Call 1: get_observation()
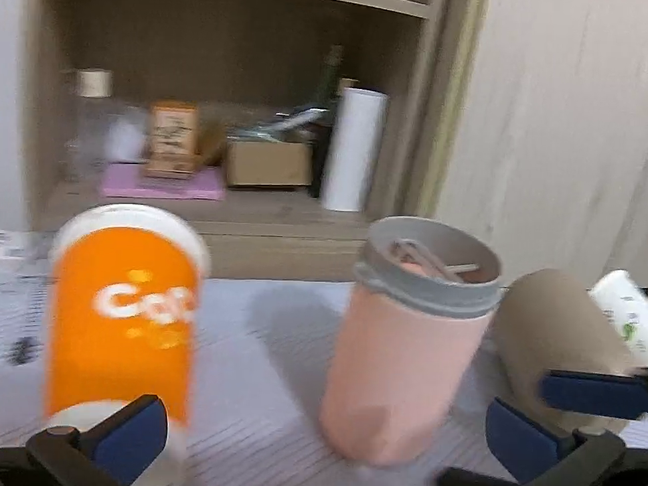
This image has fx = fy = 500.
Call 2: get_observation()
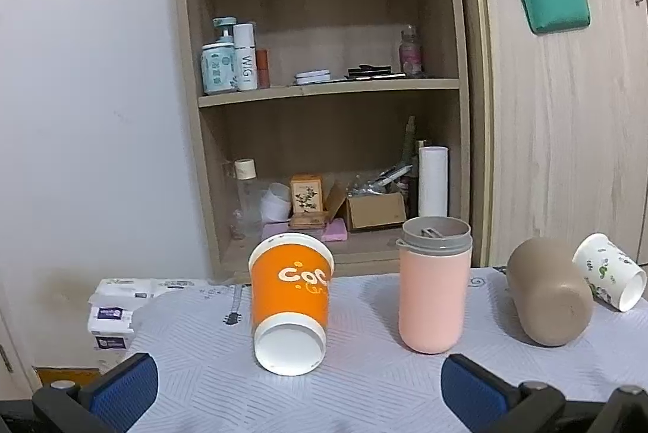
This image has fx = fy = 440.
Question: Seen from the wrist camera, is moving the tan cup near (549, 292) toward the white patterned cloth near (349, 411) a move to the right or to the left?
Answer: left

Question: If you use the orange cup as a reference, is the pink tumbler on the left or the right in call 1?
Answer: right

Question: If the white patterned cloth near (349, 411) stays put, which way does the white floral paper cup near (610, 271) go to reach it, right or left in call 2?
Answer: left

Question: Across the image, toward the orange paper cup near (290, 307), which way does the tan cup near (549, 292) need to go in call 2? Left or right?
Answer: left

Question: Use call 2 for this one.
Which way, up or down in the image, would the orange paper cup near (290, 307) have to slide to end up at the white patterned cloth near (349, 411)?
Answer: down

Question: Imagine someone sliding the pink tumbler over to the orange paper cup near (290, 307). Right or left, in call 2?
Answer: left

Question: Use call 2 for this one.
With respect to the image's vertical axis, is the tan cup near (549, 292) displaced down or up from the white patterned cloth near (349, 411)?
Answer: up

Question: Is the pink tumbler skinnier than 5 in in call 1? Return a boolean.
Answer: True

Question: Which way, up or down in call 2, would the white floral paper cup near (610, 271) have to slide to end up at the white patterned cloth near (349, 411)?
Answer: down

